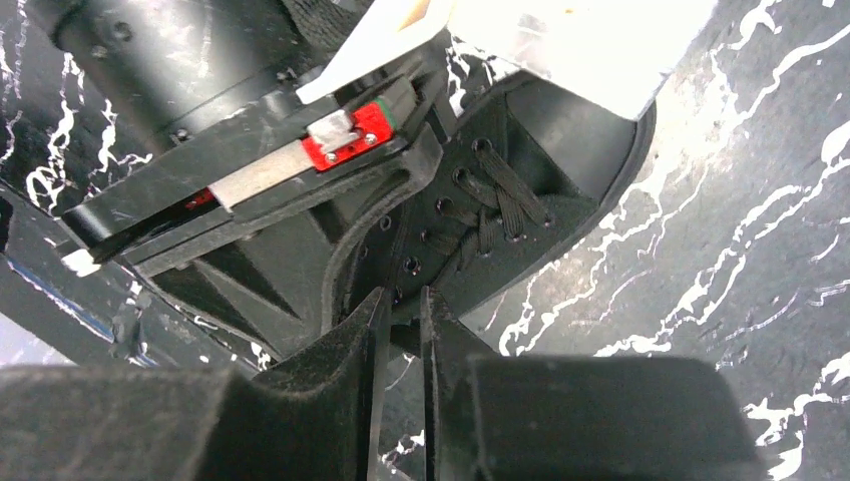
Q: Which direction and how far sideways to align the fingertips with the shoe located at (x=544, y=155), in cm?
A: right 6 centimetres
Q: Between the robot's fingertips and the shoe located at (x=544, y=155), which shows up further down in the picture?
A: the robot's fingertips
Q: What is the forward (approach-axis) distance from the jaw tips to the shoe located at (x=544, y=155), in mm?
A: 68 millimetres
